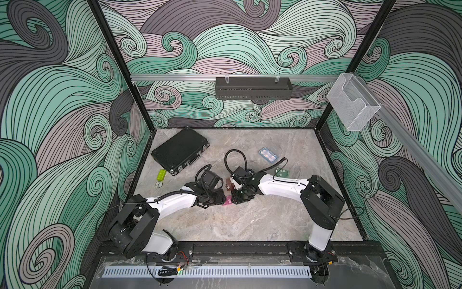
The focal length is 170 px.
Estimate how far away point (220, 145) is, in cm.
114.6
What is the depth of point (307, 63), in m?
0.931
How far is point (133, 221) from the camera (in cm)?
48.1
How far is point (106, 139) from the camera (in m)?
0.820
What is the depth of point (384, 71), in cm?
75.9
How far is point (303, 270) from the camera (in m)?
0.712
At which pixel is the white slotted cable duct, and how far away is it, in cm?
(144, 272), 70.7 cm
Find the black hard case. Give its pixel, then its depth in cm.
(175, 154), 102.3 cm
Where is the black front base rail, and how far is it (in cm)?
(346, 251), 76.4 cm
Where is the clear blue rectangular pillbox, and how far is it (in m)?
(270, 156), 1.079 m
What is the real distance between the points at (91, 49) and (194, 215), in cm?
85.7
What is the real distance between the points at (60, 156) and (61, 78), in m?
0.264
